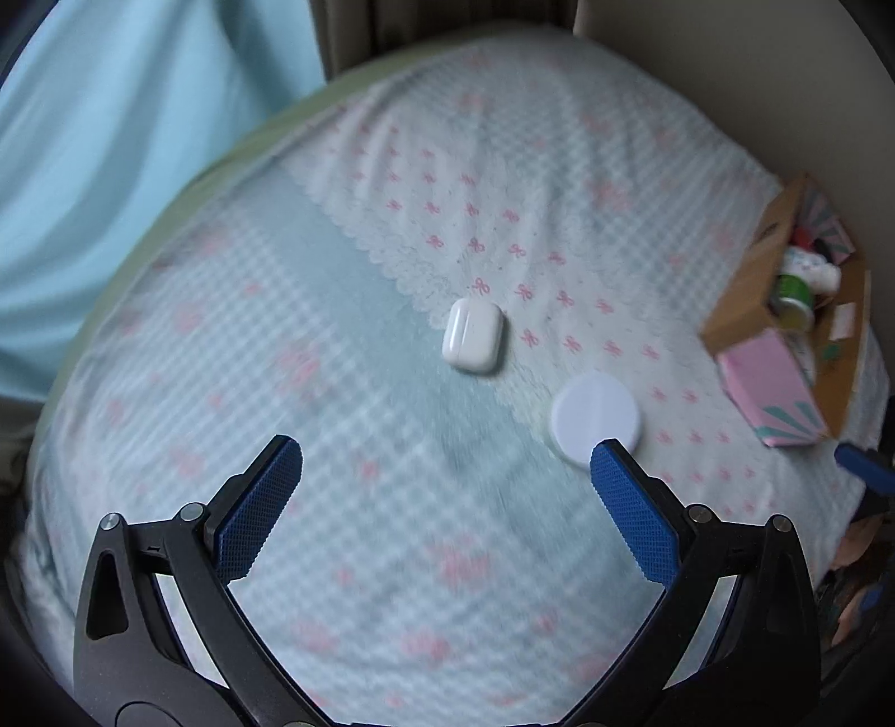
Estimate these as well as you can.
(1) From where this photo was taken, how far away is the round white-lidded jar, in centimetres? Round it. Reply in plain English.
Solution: That's 22 cm.
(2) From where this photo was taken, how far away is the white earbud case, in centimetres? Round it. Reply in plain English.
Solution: That's 27 cm.
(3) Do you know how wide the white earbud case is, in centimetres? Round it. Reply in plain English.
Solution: Around 5 cm across.
